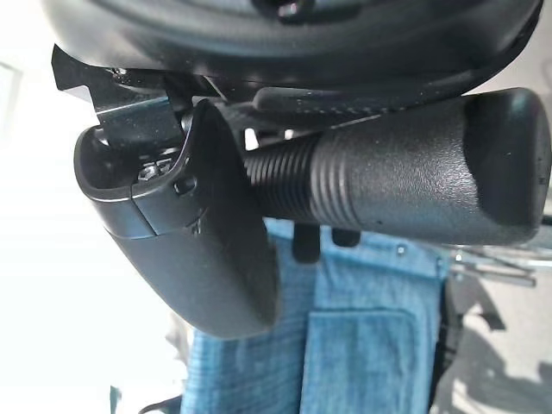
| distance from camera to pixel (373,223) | 0.069 metres |
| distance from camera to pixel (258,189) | 0.082 metres |
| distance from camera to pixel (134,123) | 0.057 metres |
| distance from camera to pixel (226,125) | 0.071 metres |
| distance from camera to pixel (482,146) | 0.053 metres |
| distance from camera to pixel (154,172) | 0.059 metres |
